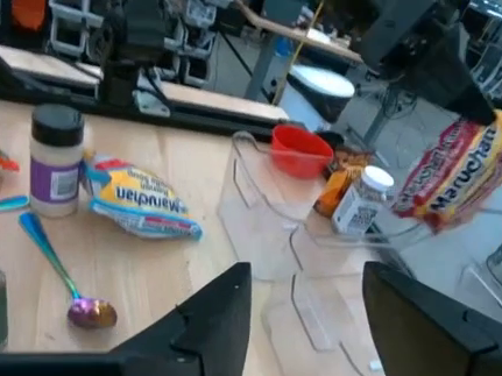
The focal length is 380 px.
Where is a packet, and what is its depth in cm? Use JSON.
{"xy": [134, 198], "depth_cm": 38.1}
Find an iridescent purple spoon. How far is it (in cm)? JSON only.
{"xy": [93, 314], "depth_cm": 31.8}
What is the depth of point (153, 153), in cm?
56.0
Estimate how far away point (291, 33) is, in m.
2.11
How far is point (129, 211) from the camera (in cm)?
37.8
